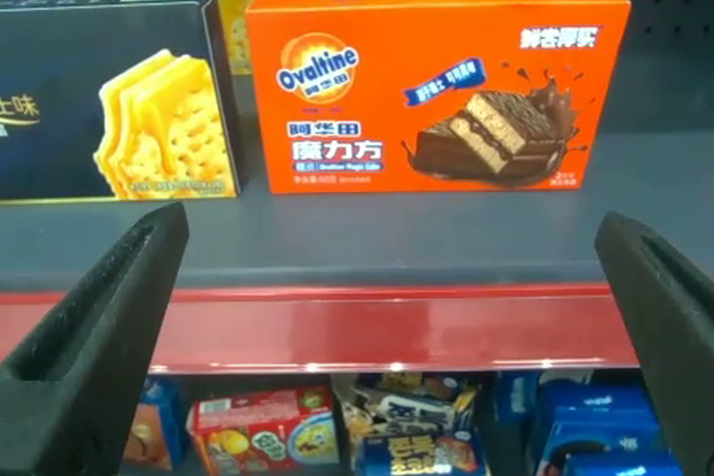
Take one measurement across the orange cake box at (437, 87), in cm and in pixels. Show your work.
Real span ≈ 17.4 cm
Endpoints: (256, 91), (608, 85)
Span in pixels = √((608 − 256)² + (91 − 85)²) = 352 px
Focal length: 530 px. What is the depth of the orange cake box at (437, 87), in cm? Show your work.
Distance from the camera = focal length × real span ÷ span in pixels = 530 × 17.4 ÷ 352 = 26.2 cm
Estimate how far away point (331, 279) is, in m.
0.253
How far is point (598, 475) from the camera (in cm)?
46.8
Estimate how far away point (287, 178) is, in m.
0.297
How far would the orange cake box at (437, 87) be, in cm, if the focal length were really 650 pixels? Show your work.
Distance from the camera = focal length × real span ÷ span in pixels = 650 × 17.4 ÷ 352 = 32.1 cm
